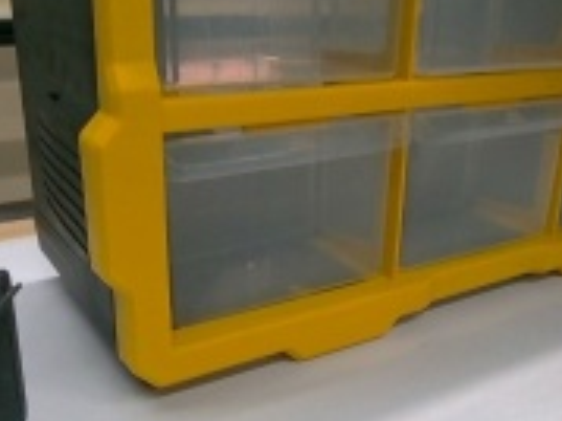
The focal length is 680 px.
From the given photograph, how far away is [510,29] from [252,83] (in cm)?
14.2

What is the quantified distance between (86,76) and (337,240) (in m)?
0.131

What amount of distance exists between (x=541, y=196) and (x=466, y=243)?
2.26 inches

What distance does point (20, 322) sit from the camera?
333 mm

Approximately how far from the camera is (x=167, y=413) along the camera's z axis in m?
0.265

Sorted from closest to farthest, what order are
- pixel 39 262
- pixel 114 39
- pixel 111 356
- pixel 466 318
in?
pixel 114 39
pixel 111 356
pixel 466 318
pixel 39 262

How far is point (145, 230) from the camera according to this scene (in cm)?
24.5

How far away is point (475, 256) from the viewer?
1.184 ft

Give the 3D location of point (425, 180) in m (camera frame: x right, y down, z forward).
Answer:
(0.069, -0.014, 0.330)

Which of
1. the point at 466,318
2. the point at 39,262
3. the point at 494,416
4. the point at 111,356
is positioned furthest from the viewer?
the point at 39,262

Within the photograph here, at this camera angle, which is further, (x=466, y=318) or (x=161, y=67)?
(x=466, y=318)

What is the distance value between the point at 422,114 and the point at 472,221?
0.081 metres

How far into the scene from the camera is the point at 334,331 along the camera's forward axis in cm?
30.7

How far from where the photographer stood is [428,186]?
13.08 inches

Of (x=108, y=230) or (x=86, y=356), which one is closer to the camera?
(x=108, y=230)

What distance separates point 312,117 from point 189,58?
54 millimetres

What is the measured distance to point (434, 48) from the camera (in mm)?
306

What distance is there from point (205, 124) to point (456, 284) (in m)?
0.170

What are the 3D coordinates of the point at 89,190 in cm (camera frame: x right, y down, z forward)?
(-6.8, -0.7, 24.2)

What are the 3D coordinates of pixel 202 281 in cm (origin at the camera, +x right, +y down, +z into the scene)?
(-3.2, 2.9, 28.0)

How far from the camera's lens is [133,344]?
256mm

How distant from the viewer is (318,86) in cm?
27.7

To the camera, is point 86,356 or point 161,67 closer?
point 161,67
